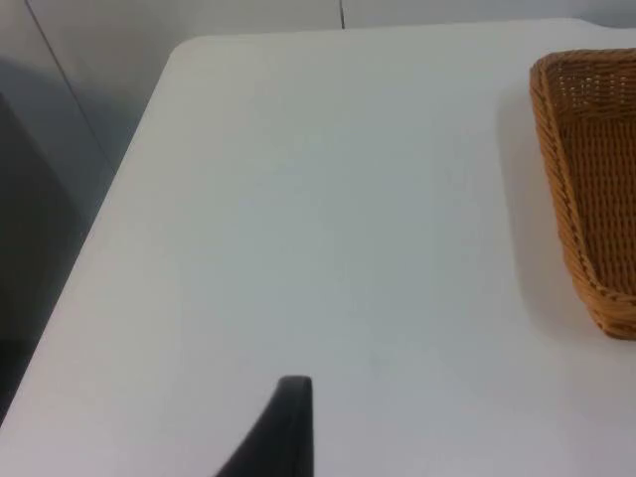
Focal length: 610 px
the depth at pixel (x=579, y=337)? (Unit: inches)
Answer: I'd say 17.6 inches.
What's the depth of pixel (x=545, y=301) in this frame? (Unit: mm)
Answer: Pixel (x=545, y=301) sits about 468 millimeters away.
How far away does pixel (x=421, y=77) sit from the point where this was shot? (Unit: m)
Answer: 0.672 meters, roughly.
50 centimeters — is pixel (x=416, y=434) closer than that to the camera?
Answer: yep
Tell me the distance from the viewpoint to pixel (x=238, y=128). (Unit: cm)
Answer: I'd estimate 64.7 centimeters.
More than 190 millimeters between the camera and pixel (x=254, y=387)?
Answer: yep
